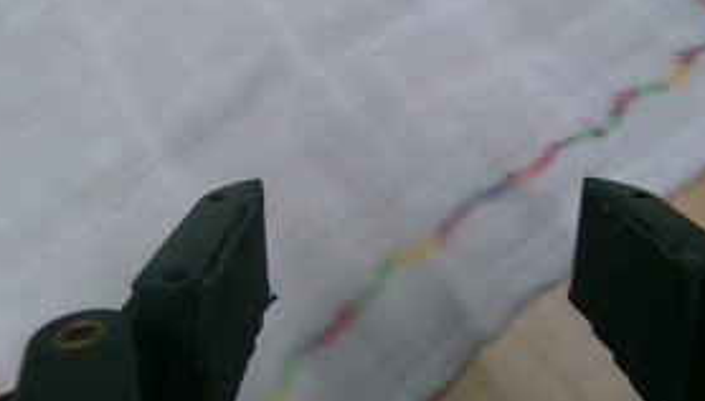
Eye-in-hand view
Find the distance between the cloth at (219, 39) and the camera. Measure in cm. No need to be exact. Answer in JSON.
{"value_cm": 18}

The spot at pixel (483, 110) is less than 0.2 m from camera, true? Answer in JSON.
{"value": true}

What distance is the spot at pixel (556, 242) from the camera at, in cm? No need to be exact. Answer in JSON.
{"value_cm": 15}

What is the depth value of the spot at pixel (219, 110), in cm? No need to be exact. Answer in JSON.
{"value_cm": 17}

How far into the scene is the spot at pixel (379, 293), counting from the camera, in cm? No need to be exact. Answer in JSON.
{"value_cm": 15}

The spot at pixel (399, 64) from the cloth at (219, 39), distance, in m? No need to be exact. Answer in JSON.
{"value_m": 0.06}

